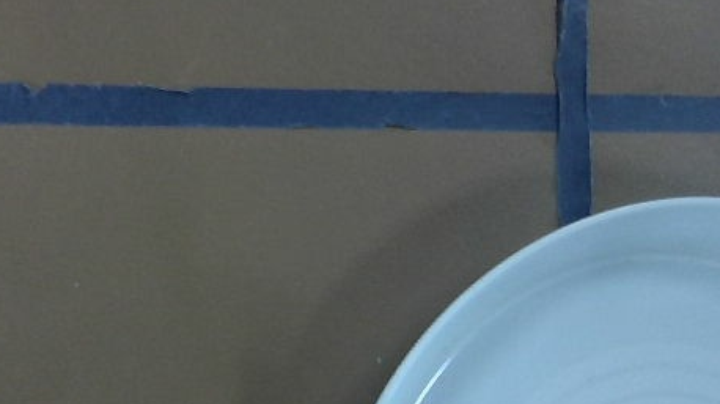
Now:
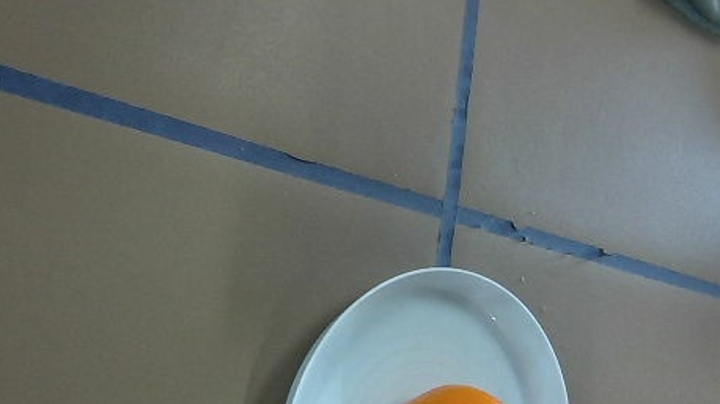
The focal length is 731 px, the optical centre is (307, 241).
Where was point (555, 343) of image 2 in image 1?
out of view
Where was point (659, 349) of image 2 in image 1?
out of view
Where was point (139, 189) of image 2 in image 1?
out of view
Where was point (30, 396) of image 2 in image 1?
out of view
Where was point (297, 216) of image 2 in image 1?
out of view
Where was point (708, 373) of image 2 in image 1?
out of view
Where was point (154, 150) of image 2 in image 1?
out of view
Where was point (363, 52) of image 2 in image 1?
out of view
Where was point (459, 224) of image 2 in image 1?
out of view
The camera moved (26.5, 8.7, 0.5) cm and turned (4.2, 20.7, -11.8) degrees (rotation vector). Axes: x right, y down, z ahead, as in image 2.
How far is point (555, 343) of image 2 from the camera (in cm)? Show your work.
In image 1: out of view, so can't triangulate
Depth by eye ≈ 44.4 cm
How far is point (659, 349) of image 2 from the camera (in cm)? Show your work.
In image 1: out of view, so can't triangulate
Depth by eye ≈ 49.7 cm
